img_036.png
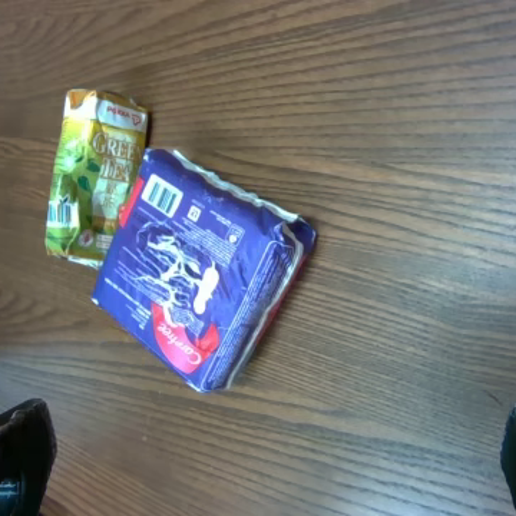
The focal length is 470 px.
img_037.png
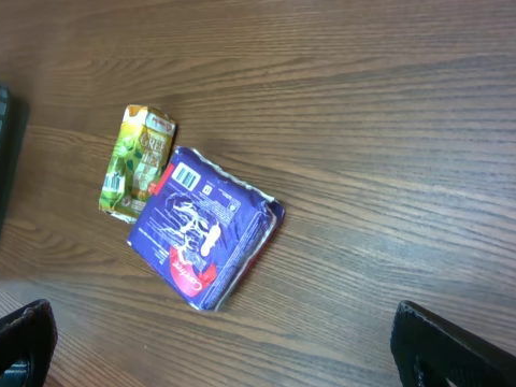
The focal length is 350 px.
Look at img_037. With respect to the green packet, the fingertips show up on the right side of the frame.
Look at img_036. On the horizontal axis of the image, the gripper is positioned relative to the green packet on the right.
